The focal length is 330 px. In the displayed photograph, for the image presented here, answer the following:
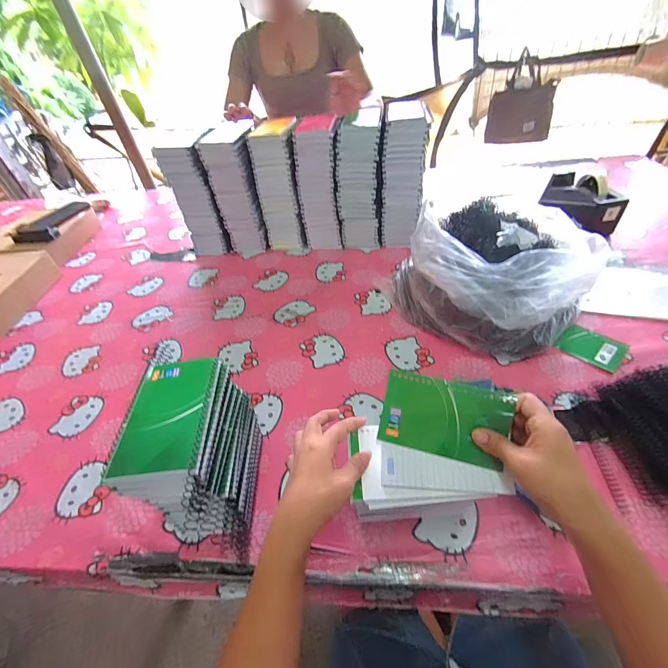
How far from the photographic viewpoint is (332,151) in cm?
72.9

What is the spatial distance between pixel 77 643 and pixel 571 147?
9.365ft

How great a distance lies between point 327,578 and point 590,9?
2.186 metres

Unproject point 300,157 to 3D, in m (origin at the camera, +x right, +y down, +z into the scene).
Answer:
(-0.076, -0.398, 0.754)

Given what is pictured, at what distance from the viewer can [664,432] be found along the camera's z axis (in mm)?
429

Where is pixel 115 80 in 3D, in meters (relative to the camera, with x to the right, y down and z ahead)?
(-1.324, -1.536, 2.029)

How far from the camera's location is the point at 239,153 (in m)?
0.728

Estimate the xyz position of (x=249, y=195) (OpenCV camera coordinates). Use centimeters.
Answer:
(-20.3, -33.1, 80.0)

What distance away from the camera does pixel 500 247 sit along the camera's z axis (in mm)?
551

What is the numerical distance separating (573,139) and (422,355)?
1793 mm

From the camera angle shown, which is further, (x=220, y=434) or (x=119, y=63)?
(x=119, y=63)

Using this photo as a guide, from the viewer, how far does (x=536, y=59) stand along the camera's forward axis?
4.805 feet

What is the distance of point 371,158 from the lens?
0.714 metres

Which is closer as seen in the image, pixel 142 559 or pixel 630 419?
pixel 142 559

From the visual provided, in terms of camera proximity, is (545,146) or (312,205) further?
(545,146)

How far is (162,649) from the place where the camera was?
0.999 m

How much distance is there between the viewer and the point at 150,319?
743mm

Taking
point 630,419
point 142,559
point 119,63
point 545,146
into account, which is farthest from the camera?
point 119,63

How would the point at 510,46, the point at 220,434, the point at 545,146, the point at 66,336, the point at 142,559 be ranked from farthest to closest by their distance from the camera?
the point at 545,146 → the point at 510,46 → the point at 66,336 → the point at 142,559 → the point at 220,434

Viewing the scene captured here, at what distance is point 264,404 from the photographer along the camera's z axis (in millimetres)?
557

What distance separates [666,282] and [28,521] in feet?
3.870

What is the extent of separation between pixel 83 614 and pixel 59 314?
1.038m

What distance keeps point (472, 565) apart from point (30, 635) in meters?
1.469
